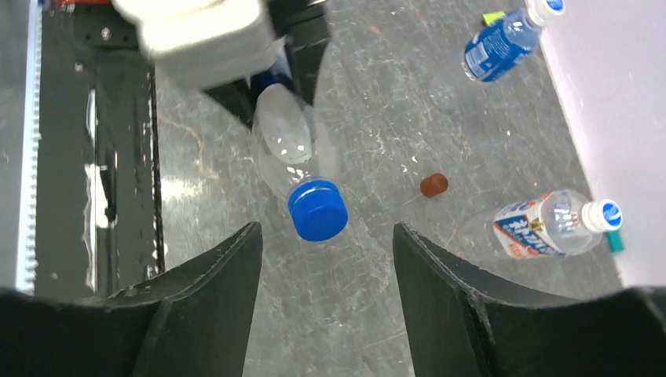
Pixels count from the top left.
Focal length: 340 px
If the robot picked up the blue cap near (315, 203), which horizontal direction would it need to carry it to reach the bottle near (505, 42)?
A) right B) left
Answer: A) right
Relative to the camera, is the bottle near (505, 42) closer or farther than the blue cap near (315, 203)?
A) farther B) closer
Answer: A) farther
Moving the blue cap near (315, 203) toward the bottle near (505, 42): up or down, as seen in the picture?
A) down B) up
Answer: B) up
